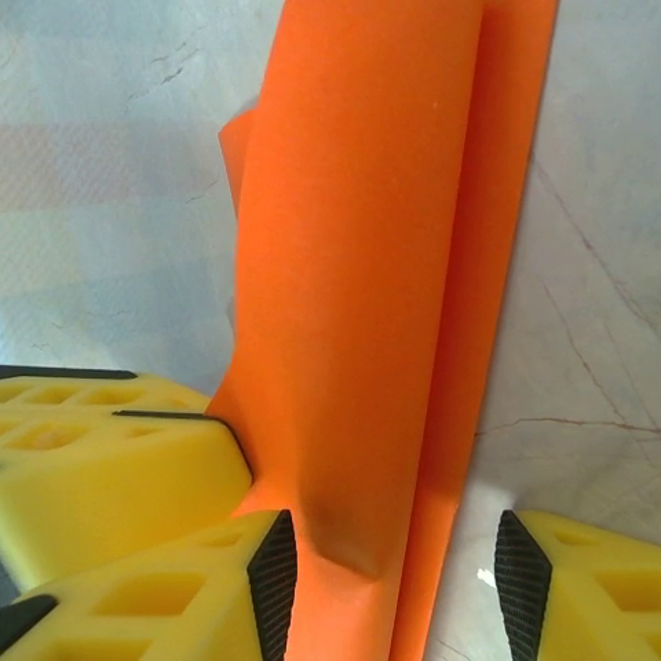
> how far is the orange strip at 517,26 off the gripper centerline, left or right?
I'd say 14 mm right.
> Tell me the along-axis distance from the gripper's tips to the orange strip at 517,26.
Something like 9 mm.
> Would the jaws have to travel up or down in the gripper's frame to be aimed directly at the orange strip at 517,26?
You'd move up.
